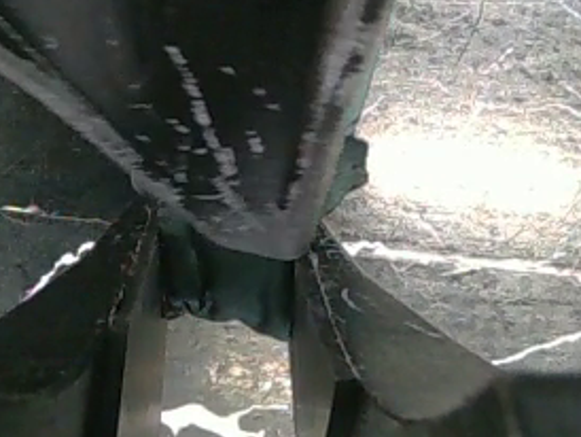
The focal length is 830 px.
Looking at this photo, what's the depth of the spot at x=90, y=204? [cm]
Roughly 15.1 cm.
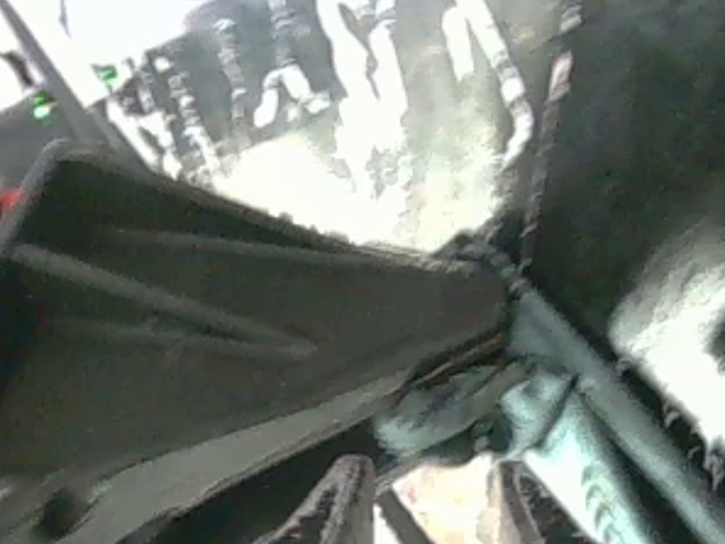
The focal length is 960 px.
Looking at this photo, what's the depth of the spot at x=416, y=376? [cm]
Roughly 16.0 cm.
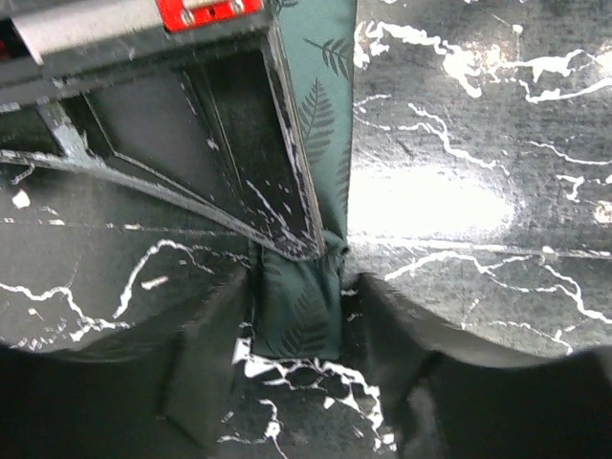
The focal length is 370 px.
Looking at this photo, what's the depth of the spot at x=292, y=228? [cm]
Roughly 12.8 cm.
